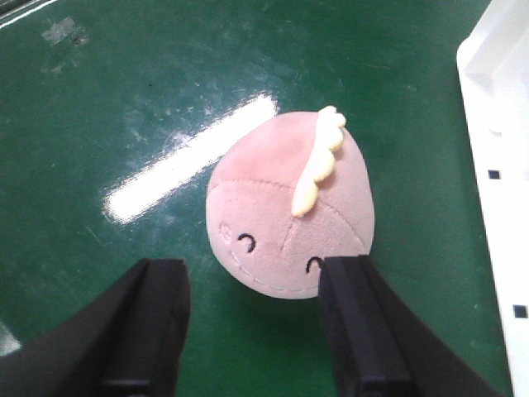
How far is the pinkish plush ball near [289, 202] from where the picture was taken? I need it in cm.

16.4 centimeters

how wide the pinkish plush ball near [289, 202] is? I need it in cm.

7.6 centimeters

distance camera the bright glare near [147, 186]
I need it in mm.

252 millimeters

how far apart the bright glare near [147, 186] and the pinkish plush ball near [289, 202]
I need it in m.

0.119 meters

